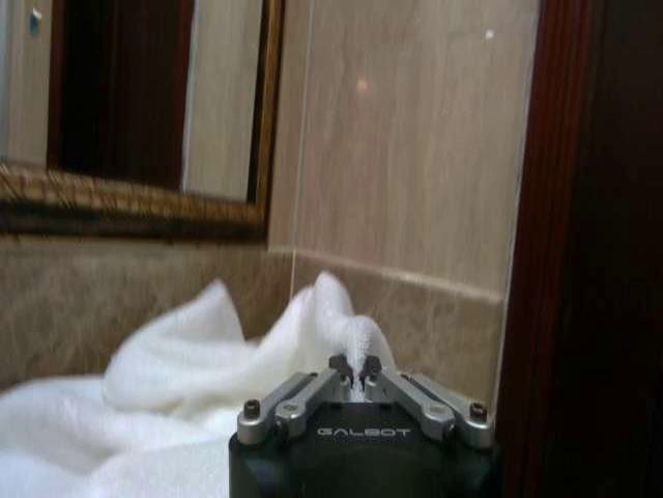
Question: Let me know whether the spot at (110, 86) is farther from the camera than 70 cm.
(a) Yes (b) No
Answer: a

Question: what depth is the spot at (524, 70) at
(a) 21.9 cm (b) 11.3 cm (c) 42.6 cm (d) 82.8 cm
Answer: c

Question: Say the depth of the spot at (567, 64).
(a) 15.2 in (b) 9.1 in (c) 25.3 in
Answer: a

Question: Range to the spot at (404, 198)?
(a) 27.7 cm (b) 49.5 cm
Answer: b

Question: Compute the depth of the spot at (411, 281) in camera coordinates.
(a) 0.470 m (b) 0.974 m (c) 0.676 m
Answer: a

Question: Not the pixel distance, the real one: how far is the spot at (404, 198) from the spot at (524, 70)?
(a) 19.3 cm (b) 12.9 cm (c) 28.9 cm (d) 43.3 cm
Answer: a

